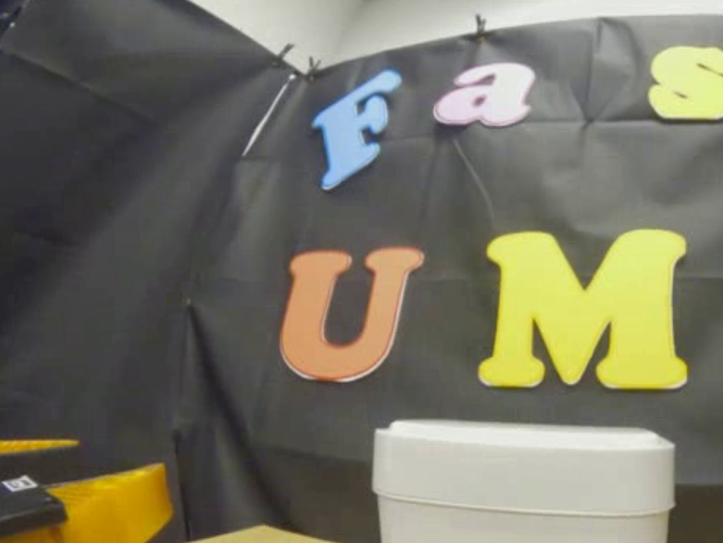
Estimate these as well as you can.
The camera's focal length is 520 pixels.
The distance from the camera to the spot at pixel x=200, y=350 is 116 centimeters.
The spot at pixel x=319, y=60 and the spot at pixel x=368, y=199 sit about 82 centimeters from each other.
The spot at pixel x=319, y=60 has a depth from the camera of 159 centimeters.
